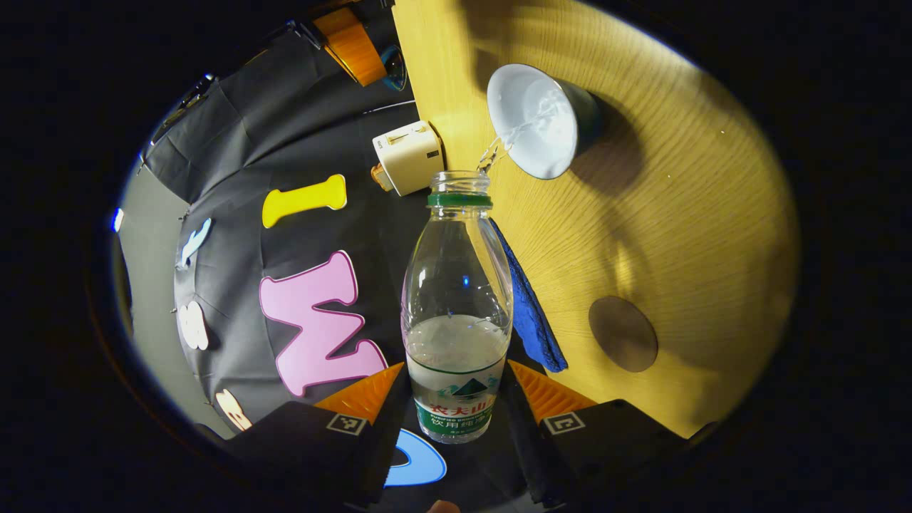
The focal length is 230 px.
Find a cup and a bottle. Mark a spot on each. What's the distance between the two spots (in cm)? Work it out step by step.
Cup: at (527, 95), depth ≈ 7.5 cm
Bottle: at (457, 286), depth ≈ 9.4 cm
Difference across the image ≈ 10.5 cm
Depth difference = 9.4 - 7.5 = 1.9 cm
Straight-line distance = √(difference across the image² + depth difference²) = √(10.5² + 1.9²) = 10.7 cm
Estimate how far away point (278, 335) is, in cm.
40.6
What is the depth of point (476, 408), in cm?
10.3
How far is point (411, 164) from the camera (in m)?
0.51
